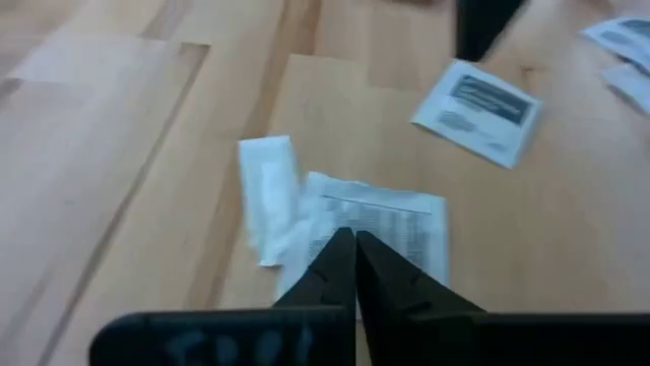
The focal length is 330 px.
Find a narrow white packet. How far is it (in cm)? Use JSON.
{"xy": [267, 157], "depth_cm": 13.9}
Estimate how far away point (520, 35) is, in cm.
20.6
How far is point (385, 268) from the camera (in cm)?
7.7
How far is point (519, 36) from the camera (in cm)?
20.5
